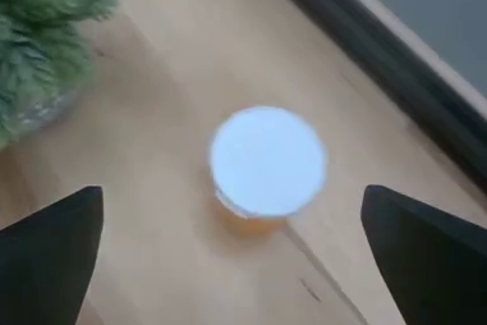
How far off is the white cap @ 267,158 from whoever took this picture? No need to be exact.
I'd estimate 16cm.
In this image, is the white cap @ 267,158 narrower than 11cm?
Yes.
